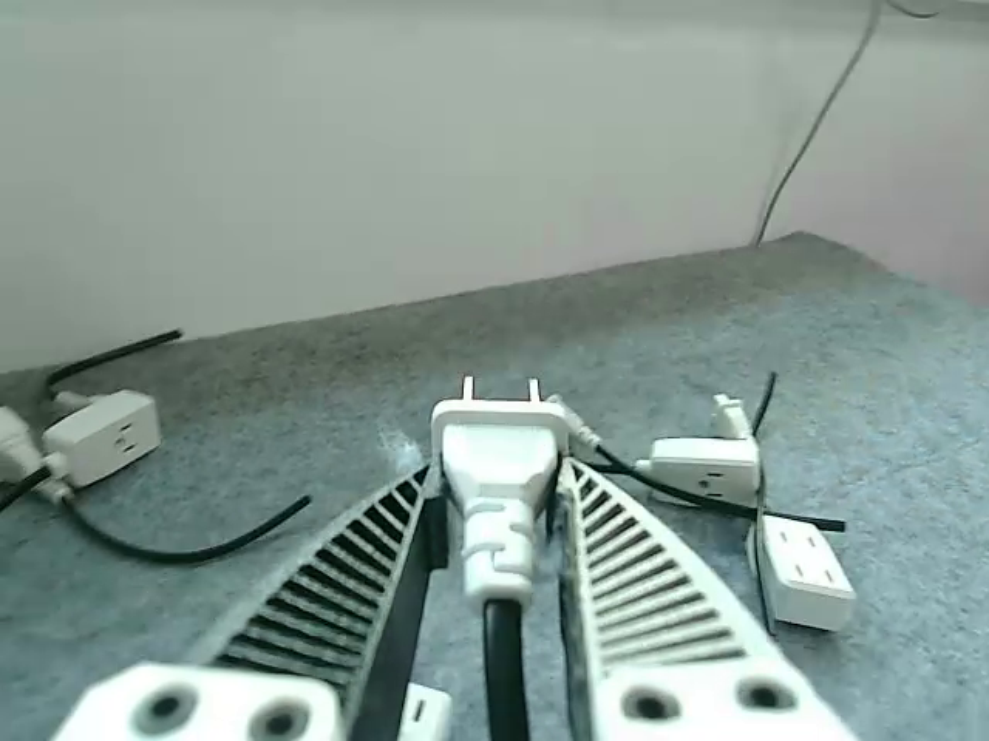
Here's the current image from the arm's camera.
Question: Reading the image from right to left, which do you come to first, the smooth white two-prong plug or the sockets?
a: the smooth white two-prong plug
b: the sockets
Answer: b

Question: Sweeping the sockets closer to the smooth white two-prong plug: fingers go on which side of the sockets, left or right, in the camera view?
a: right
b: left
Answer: a

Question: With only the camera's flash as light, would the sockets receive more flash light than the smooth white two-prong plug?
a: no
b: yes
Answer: a

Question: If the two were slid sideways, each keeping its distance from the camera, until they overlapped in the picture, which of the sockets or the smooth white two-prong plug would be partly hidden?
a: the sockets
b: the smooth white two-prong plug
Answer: a

